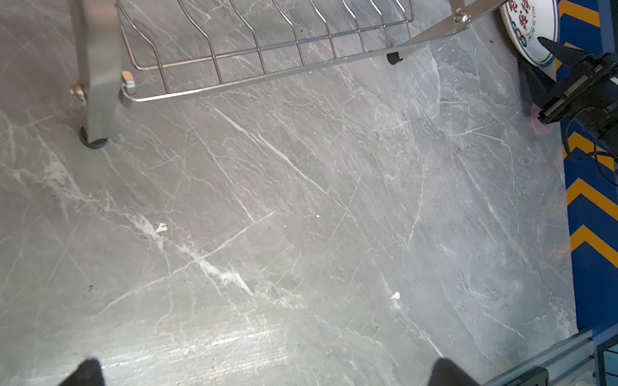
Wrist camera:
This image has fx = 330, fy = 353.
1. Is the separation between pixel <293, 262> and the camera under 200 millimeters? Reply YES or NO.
NO.
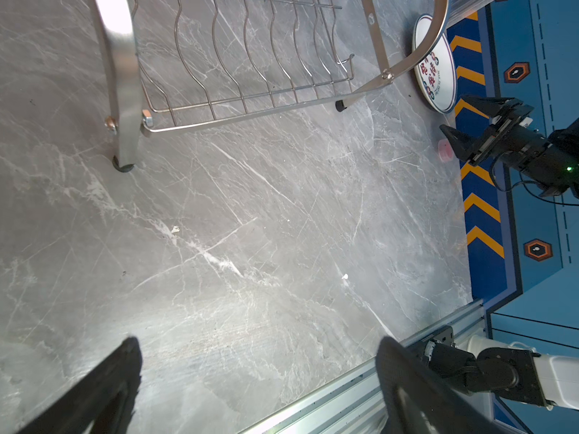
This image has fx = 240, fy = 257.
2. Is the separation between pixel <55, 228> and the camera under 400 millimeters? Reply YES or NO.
YES.
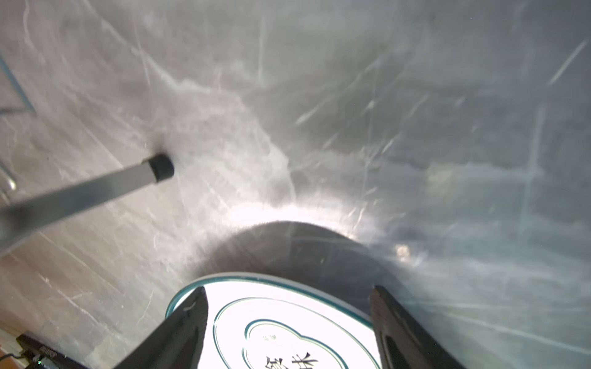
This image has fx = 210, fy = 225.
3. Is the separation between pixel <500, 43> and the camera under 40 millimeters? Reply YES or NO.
NO.
